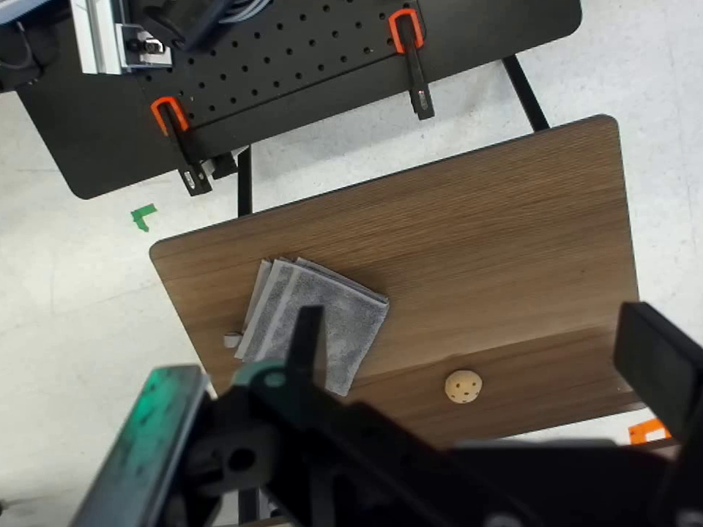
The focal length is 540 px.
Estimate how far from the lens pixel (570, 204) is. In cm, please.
66.9 centimetres
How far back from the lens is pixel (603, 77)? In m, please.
1.314 metres
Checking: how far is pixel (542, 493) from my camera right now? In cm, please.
8.3 centimetres
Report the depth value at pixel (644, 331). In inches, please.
5.6 inches
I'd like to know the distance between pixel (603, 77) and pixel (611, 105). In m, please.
0.073 metres
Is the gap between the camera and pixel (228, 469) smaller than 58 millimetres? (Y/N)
N
